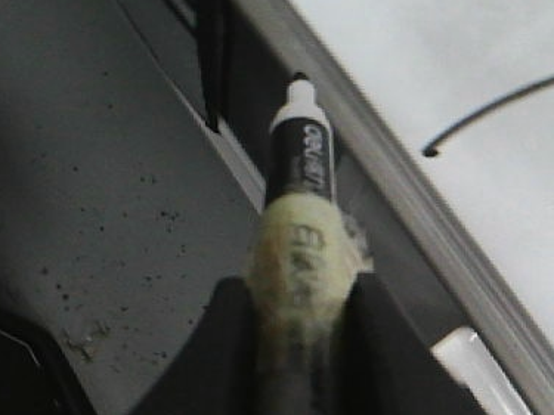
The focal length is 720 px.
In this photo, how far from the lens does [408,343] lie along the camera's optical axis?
0.09m

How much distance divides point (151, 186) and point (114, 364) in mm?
264

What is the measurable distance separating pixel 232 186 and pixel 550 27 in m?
0.93

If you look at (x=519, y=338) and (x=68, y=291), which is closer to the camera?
(x=519, y=338)

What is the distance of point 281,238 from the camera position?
12.8 cm

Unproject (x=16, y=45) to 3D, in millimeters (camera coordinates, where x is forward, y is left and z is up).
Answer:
(1188, 427, 267)

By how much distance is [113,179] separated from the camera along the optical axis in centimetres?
113.3

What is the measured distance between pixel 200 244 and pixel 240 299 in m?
1.01

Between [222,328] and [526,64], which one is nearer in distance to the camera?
[222,328]

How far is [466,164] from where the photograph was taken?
250mm

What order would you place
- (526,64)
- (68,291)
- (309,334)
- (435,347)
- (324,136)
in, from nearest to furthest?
(309,334) → (324,136) → (526,64) → (435,347) → (68,291)

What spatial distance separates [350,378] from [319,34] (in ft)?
0.65

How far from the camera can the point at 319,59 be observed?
27.5cm

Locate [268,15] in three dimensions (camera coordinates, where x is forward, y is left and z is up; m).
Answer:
(0.282, 0.004, 0.076)

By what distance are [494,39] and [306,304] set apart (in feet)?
0.50

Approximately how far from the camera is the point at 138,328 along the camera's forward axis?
3.507 ft

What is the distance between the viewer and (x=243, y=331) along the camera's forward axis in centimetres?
9.7

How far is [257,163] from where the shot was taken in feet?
2.09

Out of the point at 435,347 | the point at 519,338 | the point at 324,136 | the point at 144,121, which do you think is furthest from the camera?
the point at 144,121

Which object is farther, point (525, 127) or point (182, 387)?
point (525, 127)

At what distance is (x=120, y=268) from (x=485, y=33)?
922mm

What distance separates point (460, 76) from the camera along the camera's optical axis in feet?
0.80

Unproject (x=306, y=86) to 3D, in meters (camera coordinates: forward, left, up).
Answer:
(0.176, -0.007, 0.030)
